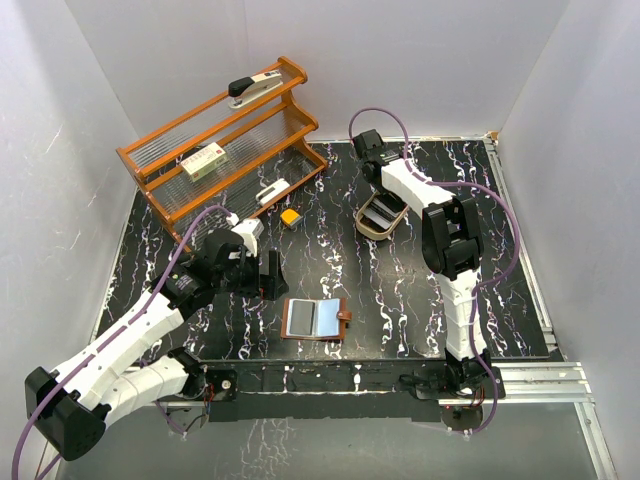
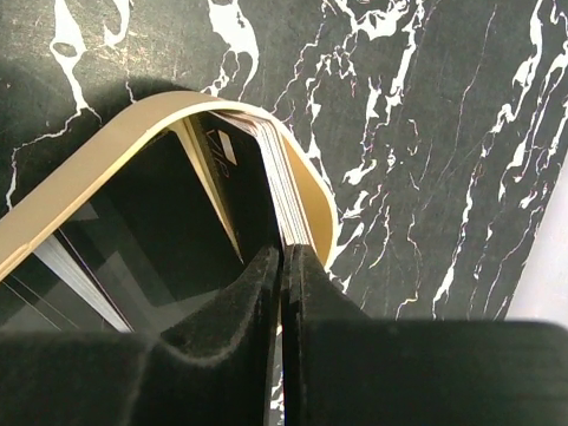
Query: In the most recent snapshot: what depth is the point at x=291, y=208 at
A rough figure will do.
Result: 15 centimetres
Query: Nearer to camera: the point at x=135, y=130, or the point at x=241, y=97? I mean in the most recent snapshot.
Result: the point at x=135, y=130
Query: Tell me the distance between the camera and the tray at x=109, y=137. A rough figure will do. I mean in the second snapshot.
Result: 15 centimetres
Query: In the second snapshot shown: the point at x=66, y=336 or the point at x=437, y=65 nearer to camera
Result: the point at x=66, y=336
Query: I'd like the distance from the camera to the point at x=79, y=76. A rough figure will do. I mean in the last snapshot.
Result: 16 centimetres
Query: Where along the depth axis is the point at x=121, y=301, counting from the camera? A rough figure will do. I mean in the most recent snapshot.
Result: 19 centimetres
